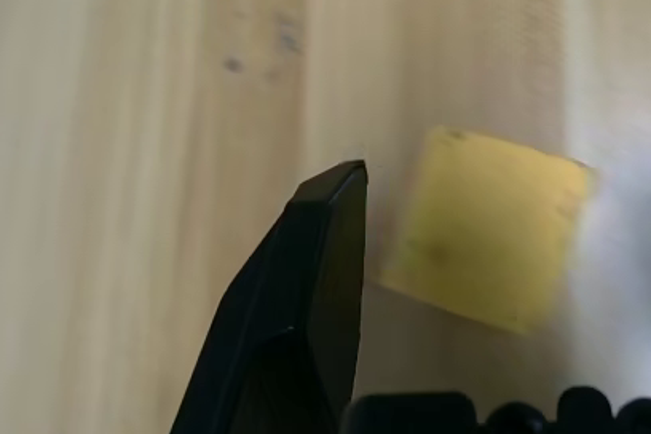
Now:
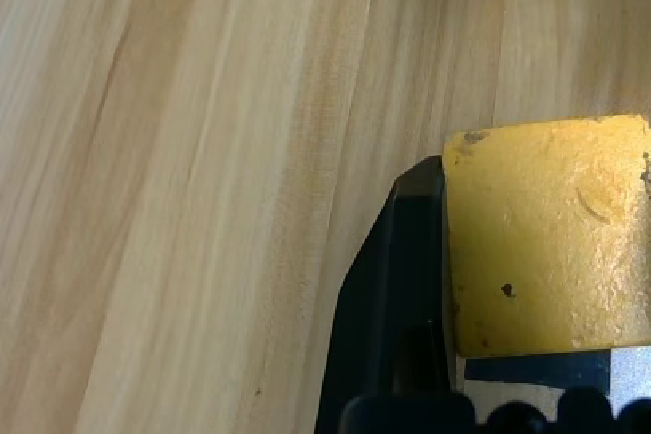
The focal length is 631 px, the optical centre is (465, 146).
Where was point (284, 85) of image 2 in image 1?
out of view
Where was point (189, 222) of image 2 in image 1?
out of view
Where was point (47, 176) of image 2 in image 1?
out of view
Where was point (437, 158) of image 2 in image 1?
on the gripper
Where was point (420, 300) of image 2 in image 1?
on the gripper
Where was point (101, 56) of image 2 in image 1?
out of view
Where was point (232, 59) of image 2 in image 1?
out of view
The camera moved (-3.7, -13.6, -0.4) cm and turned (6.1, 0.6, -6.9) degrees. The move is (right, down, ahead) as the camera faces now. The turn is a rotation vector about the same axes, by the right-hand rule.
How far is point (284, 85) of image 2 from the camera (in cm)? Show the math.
Match in image 1: out of view, so can't triangulate
Depth by eye ≈ 25.5 cm
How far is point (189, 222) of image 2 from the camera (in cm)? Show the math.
Match in image 1: out of view, so can't triangulate
Depth by eye ≈ 24.3 cm
